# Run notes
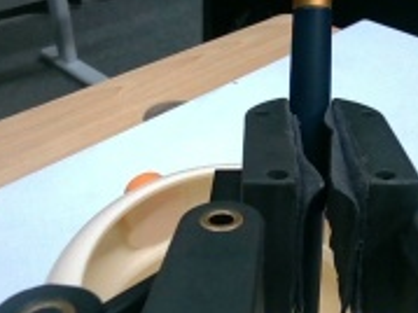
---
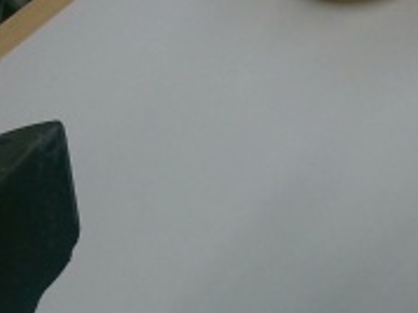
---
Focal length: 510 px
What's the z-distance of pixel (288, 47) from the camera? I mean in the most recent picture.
The depth at pixel (288, 47) is 0.275 meters.
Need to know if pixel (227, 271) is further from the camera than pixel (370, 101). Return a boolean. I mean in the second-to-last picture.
false
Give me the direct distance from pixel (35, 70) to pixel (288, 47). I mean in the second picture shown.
The straight-line distance between pixel (35, 70) and pixel (288, 47) is 0.185 meters.
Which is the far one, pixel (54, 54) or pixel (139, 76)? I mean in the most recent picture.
Of pixel (54, 54) and pixel (139, 76), the one sitting further away is pixel (54, 54).
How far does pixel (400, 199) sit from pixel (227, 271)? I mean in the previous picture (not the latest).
The actual distance between pixel (227, 271) and pixel (400, 199) is close to 0.031 meters.
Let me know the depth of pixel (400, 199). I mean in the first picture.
The distance from the camera to pixel (400, 199) is 0.076 meters.
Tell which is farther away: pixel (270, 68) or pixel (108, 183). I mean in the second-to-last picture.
Given pixel (270, 68) and pixel (108, 183), the farther one from the lens is pixel (270, 68).
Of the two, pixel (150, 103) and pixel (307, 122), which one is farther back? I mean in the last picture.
Of pixel (150, 103) and pixel (307, 122), the one sitting further away is pixel (150, 103).
